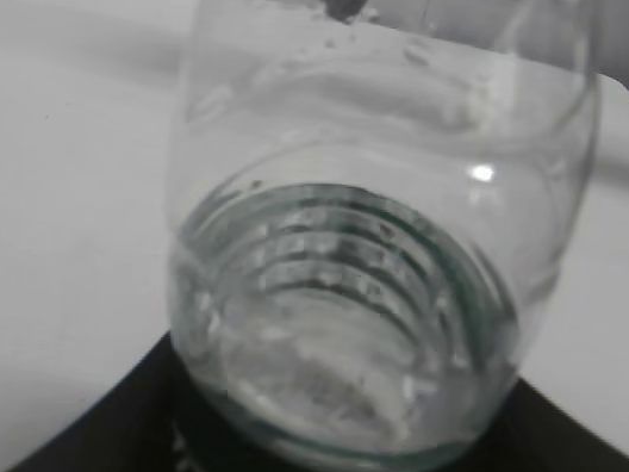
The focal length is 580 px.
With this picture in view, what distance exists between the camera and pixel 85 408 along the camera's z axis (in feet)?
0.530

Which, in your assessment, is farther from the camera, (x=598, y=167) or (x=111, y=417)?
(x=598, y=167)

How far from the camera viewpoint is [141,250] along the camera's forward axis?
222 mm

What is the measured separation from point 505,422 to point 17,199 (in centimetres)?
21.0

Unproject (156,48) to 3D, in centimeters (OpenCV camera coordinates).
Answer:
(-11.4, -13.6, 41.5)

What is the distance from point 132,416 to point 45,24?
40.1 centimetres

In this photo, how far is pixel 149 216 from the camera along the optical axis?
0.242 meters

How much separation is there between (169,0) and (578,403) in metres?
0.471

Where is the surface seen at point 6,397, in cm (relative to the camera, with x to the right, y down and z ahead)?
(-8.2, 4.3, 15.9)

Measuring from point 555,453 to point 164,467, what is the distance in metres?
0.063

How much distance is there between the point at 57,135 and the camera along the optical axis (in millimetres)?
283

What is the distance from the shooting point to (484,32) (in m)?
0.571

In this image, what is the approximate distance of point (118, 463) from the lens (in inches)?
3.17

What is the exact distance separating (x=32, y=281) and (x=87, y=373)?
4.6cm

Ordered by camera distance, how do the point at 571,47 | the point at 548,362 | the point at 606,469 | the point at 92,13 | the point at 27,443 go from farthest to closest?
the point at 571,47, the point at 92,13, the point at 548,362, the point at 27,443, the point at 606,469

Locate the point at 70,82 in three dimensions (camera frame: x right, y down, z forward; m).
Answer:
(-0.142, -0.089, 0.336)

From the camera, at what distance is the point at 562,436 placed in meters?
0.082

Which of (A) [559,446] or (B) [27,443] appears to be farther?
(B) [27,443]

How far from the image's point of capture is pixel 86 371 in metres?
0.171

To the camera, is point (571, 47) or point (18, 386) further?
point (571, 47)

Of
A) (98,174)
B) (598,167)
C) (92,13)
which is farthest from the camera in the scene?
(92,13)

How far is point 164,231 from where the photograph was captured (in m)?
0.238

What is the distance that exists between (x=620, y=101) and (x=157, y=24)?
395mm
